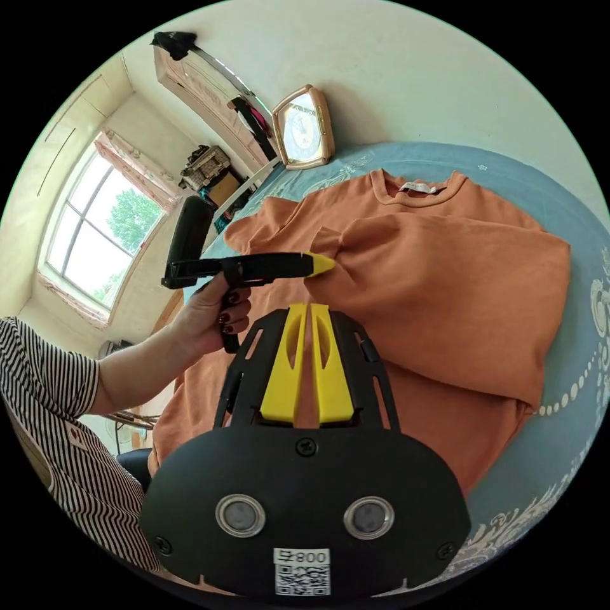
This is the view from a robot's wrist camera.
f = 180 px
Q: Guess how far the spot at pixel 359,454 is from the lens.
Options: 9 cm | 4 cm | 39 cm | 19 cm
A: 4 cm
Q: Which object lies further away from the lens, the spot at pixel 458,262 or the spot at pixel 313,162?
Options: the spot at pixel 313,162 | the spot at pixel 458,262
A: the spot at pixel 313,162
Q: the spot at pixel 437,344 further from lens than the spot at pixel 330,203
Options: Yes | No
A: No
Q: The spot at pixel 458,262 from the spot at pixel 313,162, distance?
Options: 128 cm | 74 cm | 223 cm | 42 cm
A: 74 cm
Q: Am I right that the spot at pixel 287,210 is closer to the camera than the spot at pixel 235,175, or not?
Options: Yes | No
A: Yes
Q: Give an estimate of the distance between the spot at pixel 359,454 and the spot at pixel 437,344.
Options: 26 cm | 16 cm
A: 16 cm
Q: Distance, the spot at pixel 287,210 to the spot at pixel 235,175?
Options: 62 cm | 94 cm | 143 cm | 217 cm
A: 217 cm
